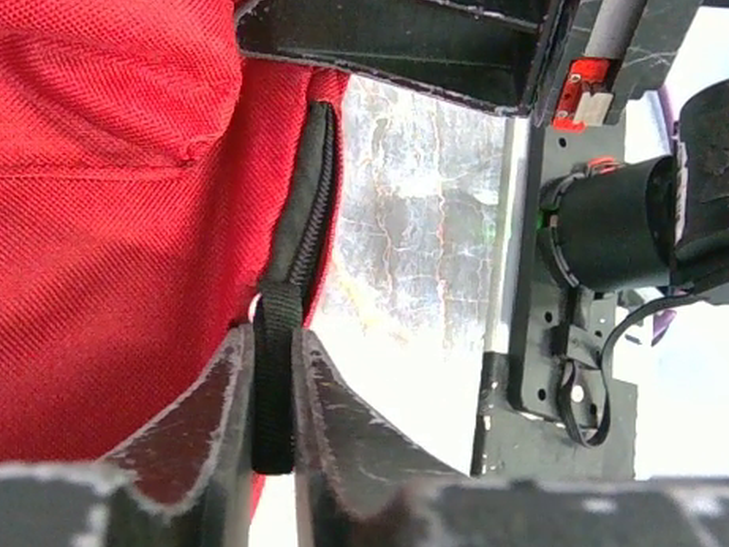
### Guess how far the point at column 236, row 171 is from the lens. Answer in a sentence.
I'd estimate 184 mm.

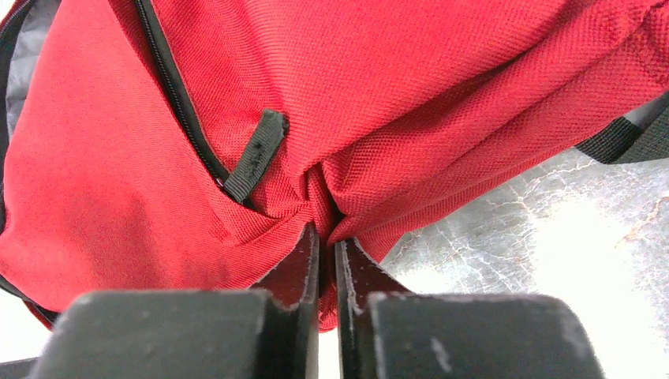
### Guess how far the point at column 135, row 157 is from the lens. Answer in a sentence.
I'd estimate 194 mm.

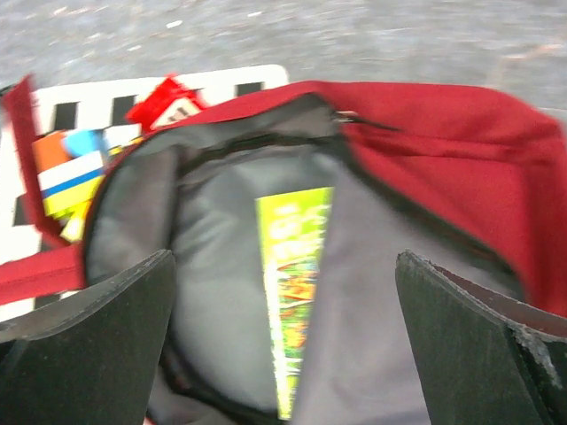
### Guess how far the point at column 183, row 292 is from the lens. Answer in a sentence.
I'd estimate 359 mm.

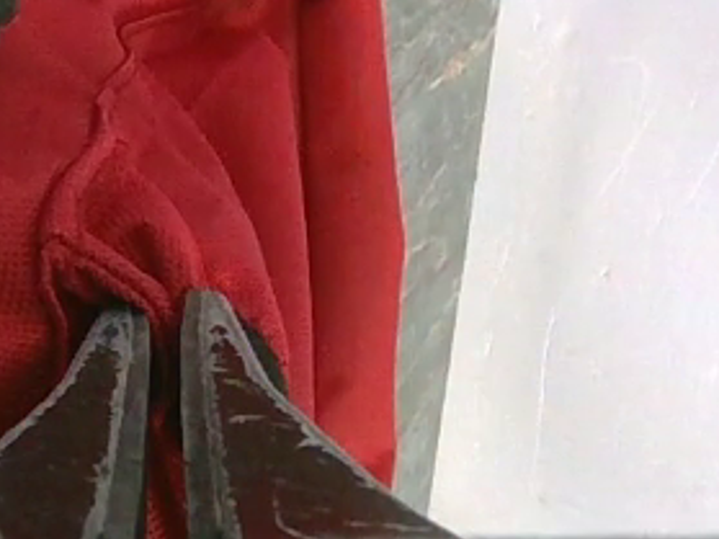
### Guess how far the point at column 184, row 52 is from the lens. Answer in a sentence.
I'd estimate 232 mm.

